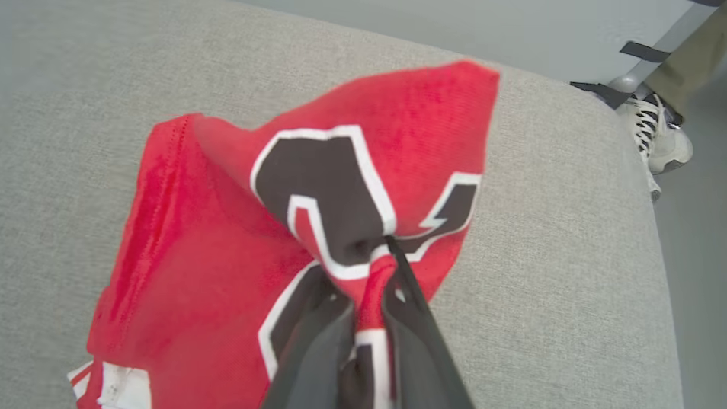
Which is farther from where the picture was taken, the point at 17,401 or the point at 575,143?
the point at 575,143

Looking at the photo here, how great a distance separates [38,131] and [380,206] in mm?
303

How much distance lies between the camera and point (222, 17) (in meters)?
0.35

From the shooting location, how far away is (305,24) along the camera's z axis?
362 millimetres

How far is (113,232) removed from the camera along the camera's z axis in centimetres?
23.4

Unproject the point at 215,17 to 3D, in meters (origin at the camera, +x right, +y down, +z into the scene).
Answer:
(-0.137, -0.172, 0.344)

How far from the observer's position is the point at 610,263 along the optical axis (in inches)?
11.53

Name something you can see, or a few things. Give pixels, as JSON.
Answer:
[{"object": "garment", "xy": [209, 265]}]

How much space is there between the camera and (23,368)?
0.650 ft

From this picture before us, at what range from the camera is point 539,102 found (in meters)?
0.36

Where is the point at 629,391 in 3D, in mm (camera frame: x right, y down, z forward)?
(181, 127, 249)

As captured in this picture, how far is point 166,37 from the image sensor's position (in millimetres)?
319

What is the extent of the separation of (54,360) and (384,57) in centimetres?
33.7

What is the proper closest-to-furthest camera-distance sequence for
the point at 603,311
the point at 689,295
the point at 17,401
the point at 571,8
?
the point at 17,401 < the point at 603,311 < the point at 571,8 < the point at 689,295

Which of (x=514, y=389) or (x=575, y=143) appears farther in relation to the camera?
(x=575, y=143)

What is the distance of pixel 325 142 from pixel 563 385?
0.25 m

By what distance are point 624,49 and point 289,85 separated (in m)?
0.52

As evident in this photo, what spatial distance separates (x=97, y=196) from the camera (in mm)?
243
